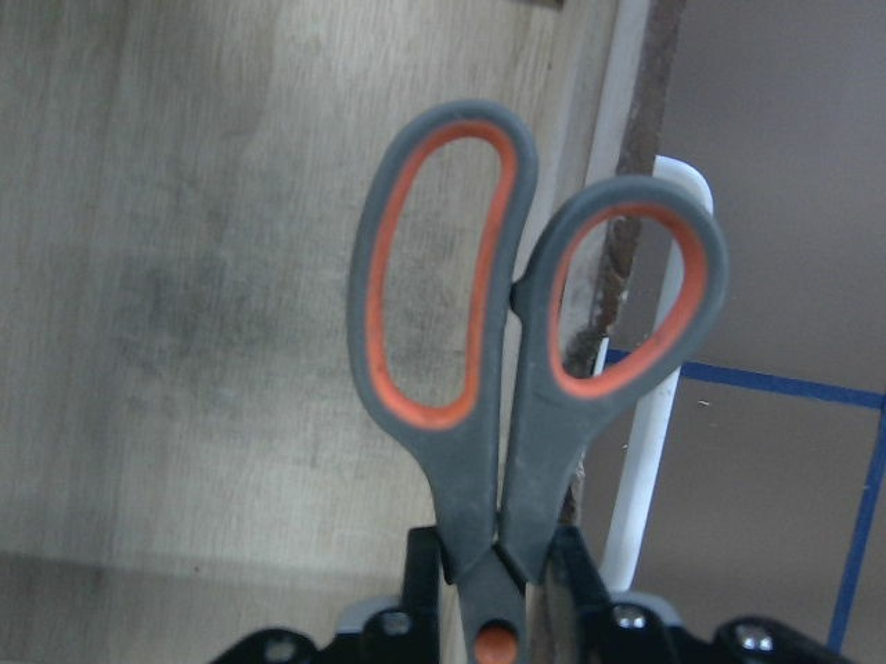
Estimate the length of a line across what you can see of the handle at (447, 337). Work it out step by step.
Real span ≈ 3.4 cm
Opposite edges: (348, 325), (502, 344)
Span in pixels = sqrt((502 - 348)^2 + (344 - 325)^2) = 155 px
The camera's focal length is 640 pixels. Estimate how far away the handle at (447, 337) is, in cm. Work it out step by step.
Distance = focal length * real span / span in pixels = 640 * 3.4 / 155 = 14.0 cm
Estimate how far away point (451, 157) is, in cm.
24.3
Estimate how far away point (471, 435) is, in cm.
13.8
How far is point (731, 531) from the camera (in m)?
0.389
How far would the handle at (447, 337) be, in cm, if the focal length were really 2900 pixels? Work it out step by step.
Distance = focal length * real span / span in pixels = 2900 * 3.4 / 155 = 63.6 cm
